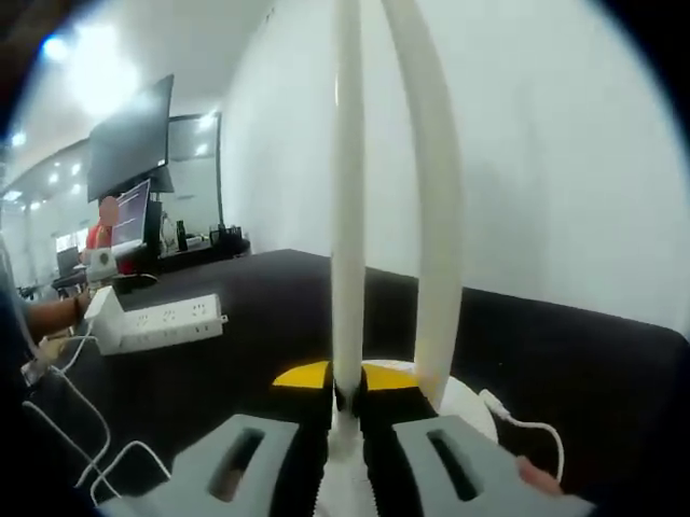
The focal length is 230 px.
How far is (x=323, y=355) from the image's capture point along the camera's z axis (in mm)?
205

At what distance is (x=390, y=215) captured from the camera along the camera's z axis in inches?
17.95

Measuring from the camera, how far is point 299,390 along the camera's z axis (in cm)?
7.8

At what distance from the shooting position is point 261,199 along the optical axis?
1.100m

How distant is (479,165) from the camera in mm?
286

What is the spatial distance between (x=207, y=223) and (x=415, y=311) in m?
2.746

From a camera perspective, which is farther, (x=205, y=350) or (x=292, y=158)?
(x=292, y=158)

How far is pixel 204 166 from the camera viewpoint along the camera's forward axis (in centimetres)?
219.5

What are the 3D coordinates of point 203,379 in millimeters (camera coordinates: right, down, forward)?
(-131, 109, 159)

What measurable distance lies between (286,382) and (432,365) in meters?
0.063

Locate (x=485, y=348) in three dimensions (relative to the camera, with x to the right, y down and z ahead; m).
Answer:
(0.136, 0.085, 0.180)

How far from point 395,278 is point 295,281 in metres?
0.195

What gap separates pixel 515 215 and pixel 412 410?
316mm

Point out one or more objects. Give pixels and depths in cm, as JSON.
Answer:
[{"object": "power strip", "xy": [161, 323], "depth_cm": 20.5}, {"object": "table", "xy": [237, 355], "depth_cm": 20.2}]

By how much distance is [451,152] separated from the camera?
2.74 inches

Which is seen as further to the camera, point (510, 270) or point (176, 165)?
point (176, 165)

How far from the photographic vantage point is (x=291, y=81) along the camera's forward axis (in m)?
0.668

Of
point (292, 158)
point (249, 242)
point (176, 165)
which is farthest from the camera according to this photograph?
point (176, 165)
